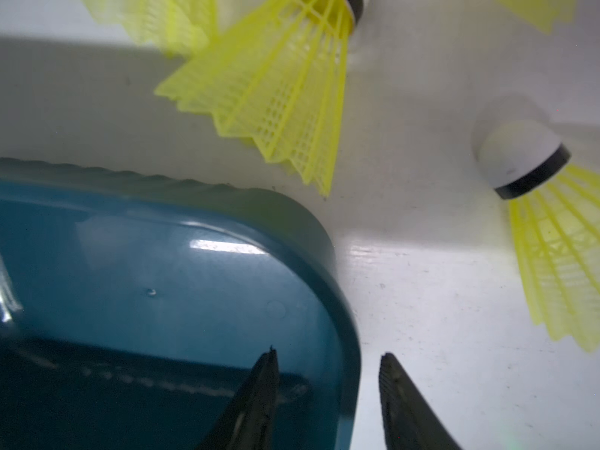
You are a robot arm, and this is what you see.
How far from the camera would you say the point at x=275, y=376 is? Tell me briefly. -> Its depth is about 9.3 cm.
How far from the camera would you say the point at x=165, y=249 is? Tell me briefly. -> Its depth is about 15.2 cm.
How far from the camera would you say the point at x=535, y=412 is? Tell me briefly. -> Its depth is about 15.9 cm.
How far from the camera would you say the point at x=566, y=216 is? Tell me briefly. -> Its depth is about 8.5 cm.
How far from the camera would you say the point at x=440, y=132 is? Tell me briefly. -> Its depth is about 10.9 cm.
